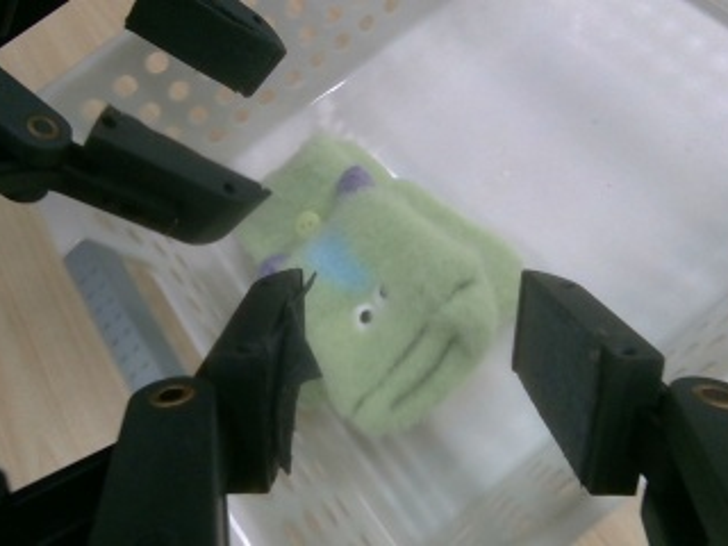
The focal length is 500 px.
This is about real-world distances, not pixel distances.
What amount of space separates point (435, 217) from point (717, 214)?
119 mm

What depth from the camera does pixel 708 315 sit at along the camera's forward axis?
0.182 meters

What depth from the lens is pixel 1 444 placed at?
227mm

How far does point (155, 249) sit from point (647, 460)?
0.179 meters

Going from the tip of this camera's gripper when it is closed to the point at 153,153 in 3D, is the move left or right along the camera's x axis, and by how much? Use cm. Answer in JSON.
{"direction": "left", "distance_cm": 4.5}

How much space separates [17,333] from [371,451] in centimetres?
18.6

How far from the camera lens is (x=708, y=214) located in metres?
0.203

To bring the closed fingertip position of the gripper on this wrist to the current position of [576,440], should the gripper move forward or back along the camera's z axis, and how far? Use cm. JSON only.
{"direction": "back", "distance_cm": 3.4}

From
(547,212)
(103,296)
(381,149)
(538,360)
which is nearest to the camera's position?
(538,360)

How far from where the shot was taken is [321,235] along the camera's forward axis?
18.0 cm

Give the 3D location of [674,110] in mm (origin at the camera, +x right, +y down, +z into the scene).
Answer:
(139, -73, 219)

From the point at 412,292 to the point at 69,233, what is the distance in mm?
110

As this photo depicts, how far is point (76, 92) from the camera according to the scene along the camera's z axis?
0.182 m

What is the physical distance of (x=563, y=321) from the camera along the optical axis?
0.276 feet

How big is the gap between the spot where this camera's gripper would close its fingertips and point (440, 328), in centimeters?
4.7

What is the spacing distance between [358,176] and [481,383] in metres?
0.095

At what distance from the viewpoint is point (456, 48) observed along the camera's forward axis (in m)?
0.249

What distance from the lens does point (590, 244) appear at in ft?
0.681

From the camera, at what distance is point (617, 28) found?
9.33 inches

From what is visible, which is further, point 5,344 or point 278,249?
point 5,344

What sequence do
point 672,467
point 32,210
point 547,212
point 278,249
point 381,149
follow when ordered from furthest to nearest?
point 32,210, point 381,149, point 547,212, point 278,249, point 672,467

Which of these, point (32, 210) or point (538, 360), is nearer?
point (538, 360)

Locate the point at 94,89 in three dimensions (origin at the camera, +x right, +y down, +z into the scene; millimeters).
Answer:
(-102, -69, 186)

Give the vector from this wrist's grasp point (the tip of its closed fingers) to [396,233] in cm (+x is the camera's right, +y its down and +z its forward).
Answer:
(0.2, -2.0, 5.3)

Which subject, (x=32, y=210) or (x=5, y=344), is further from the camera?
(x=32, y=210)

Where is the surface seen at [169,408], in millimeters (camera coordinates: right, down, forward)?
(-26, 18, 65)

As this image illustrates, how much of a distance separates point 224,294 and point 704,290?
0.202 m
